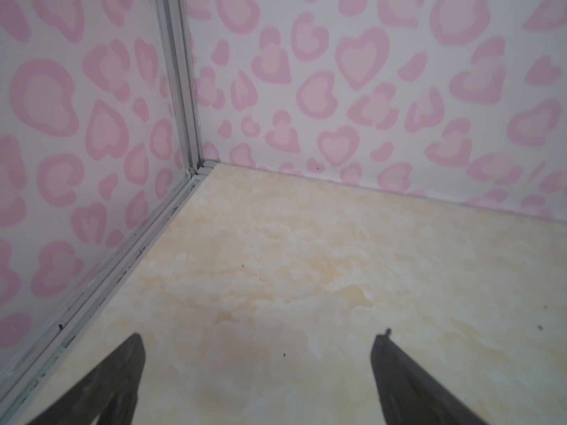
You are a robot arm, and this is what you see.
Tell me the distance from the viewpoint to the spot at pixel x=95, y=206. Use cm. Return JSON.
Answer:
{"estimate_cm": 30}
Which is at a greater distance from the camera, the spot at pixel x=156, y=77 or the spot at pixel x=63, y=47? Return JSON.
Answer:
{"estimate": "spot at pixel x=156, y=77"}
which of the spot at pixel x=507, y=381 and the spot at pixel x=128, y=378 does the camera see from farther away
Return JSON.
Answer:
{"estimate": "spot at pixel x=507, y=381"}
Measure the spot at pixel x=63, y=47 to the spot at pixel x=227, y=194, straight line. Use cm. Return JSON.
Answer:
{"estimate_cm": 26}
